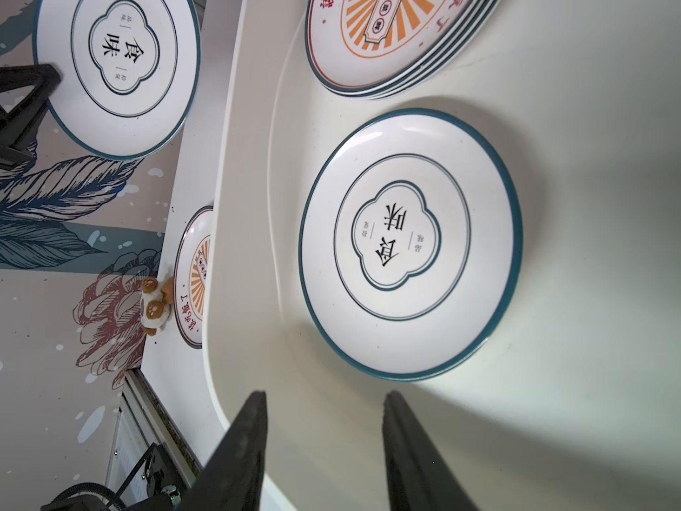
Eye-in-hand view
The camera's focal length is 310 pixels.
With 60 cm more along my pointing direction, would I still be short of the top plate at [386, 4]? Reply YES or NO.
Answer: NO
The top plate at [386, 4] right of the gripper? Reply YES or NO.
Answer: YES
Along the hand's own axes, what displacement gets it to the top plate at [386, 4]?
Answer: right 5.3 cm, up 12.3 cm and forward 23.3 cm
